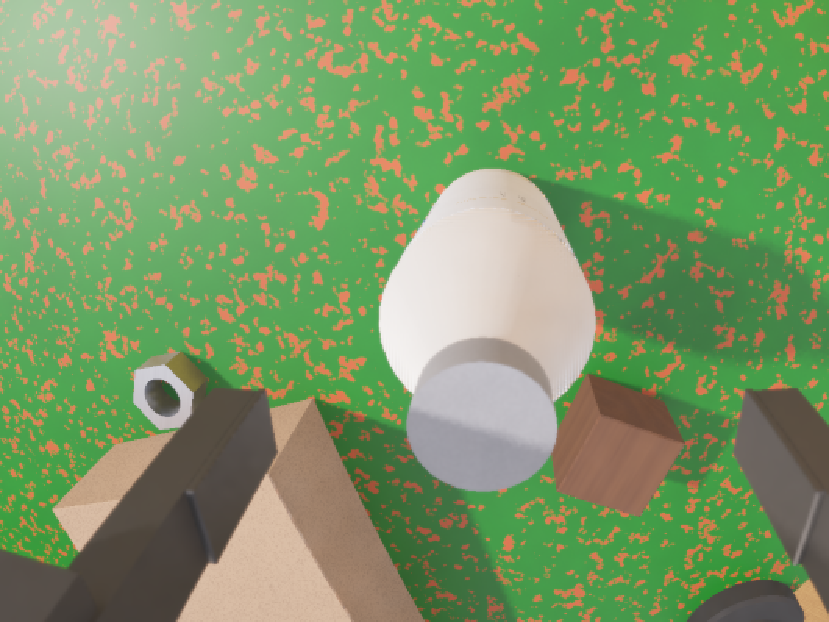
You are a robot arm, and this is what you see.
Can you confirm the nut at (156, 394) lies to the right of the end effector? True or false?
False.

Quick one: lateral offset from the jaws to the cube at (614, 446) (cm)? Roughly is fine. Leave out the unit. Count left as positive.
-5

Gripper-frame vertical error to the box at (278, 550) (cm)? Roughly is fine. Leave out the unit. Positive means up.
-15

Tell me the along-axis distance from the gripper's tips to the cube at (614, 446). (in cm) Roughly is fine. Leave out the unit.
15

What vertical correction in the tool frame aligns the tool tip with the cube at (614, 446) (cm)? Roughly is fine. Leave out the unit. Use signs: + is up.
-11

